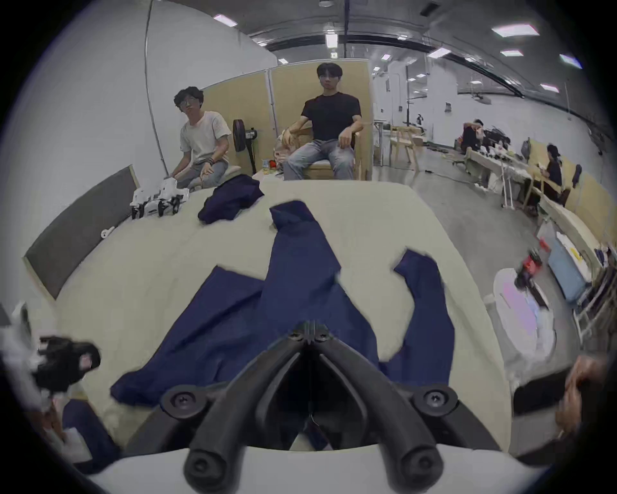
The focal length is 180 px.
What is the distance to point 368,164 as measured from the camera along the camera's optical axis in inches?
67.31

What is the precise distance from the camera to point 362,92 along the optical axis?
4.009 ft

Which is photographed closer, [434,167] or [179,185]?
[179,185]

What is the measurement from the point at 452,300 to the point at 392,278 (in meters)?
0.151

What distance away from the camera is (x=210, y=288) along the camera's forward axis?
1.227 ft

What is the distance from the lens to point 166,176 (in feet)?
4.643

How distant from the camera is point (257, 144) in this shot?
170.5 cm

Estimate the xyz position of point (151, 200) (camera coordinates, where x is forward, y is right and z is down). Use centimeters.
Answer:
(86.6, -100.7, -30.2)

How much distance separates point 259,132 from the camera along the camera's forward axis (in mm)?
1634

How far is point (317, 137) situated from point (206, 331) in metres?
1.551

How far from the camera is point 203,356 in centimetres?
24.7

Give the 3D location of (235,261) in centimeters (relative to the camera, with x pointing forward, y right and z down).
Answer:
(46.0, -19.3, 3.9)

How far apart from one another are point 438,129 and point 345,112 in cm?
672.3

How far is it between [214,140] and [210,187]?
491mm

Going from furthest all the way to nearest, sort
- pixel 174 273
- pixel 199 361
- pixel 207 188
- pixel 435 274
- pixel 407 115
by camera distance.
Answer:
pixel 407 115 > pixel 207 188 > pixel 174 273 > pixel 435 274 > pixel 199 361

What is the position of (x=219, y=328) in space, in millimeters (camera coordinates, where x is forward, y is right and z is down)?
(291, -163, 150)

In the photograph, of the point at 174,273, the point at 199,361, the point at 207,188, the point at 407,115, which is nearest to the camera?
the point at 199,361

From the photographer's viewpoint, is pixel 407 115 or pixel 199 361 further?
pixel 407 115

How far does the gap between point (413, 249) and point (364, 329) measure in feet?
0.961

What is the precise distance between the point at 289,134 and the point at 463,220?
176.6 centimetres

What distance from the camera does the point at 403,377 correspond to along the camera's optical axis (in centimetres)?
20.5

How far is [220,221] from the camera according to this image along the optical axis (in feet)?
2.112

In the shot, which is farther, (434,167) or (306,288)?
(434,167)
